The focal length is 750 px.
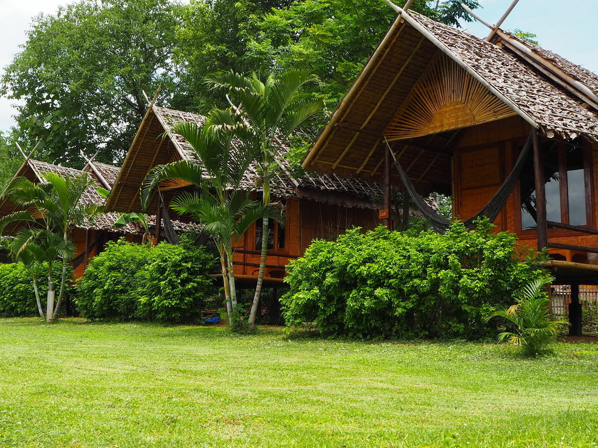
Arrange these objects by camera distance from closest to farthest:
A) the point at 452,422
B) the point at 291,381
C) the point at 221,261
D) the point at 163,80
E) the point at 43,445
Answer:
the point at 43,445
the point at 452,422
the point at 291,381
the point at 221,261
the point at 163,80

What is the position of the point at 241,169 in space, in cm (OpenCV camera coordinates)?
(-111, -105, 1444)

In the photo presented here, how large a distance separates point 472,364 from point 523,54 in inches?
341

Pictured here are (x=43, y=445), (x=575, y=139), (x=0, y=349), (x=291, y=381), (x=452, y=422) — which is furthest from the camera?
(x=575, y=139)

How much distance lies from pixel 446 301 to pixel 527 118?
122 inches

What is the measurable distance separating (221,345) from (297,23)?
46.9ft

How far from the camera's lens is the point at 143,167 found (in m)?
20.1

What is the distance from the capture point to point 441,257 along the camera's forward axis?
11819mm

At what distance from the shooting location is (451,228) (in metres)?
12.3

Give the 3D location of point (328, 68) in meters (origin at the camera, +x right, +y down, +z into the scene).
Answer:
(0.81, -4.35, 20.88)

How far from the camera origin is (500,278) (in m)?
11.6

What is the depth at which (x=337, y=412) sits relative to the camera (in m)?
5.60

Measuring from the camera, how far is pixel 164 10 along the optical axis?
3614cm

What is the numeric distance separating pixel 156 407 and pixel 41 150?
103ft

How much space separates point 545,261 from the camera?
11.8m

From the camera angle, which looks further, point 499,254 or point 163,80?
point 163,80

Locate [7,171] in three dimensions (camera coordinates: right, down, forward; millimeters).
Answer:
(-13201, -2363, 33111)

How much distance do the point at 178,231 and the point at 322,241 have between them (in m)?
8.83

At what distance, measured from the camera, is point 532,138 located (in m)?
12.5

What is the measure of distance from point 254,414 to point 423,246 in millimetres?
7324

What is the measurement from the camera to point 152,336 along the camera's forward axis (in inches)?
545

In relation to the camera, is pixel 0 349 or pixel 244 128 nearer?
pixel 0 349

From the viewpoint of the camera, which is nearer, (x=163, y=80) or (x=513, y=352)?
(x=513, y=352)
